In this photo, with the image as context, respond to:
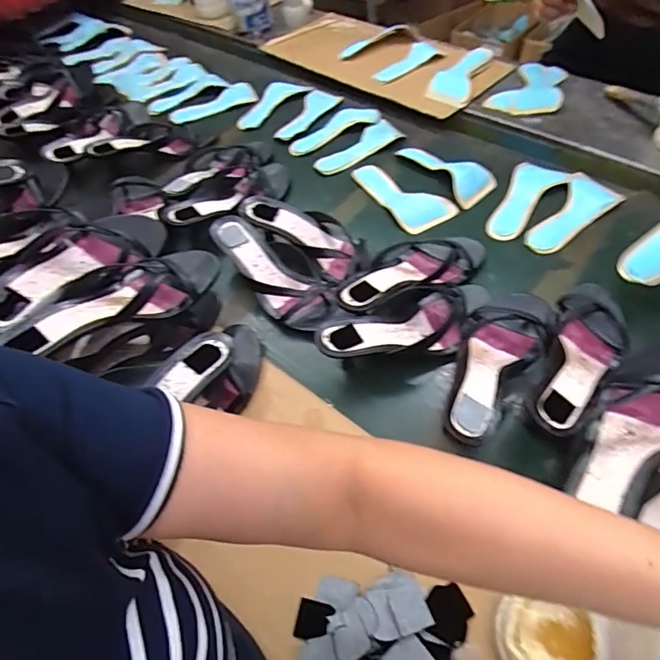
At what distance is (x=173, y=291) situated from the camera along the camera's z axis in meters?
0.543

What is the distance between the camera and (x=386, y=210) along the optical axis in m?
0.765

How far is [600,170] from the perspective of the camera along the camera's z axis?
769mm

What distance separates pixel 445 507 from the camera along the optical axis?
26.5 centimetres

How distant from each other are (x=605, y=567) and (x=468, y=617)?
0.214 m

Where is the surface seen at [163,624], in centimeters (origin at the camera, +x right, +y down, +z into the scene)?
(-7.6, 13.4, 21.0)

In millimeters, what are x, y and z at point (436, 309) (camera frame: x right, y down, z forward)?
(144, -28, 624)

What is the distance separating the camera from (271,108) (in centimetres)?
99.5

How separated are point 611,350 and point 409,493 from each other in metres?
0.436

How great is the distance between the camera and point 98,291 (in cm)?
53.8

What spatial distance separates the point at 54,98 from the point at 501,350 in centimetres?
105.1

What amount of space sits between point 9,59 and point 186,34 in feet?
1.441

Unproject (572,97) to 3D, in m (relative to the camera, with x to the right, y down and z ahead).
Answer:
(0.461, -0.442, 0.880)

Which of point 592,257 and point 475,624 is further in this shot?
point 592,257

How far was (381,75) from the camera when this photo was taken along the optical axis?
3.232 feet

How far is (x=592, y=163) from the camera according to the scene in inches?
30.71

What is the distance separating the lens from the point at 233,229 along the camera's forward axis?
0.677m

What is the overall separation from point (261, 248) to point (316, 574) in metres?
0.425

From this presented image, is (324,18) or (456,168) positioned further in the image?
(324,18)

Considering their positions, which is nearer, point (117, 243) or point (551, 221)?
point (117, 243)

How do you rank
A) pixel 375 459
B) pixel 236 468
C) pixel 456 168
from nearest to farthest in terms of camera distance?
pixel 236 468
pixel 375 459
pixel 456 168

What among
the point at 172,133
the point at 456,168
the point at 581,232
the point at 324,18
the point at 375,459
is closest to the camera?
the point at 375,459

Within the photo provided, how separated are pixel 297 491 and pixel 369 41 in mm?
1109
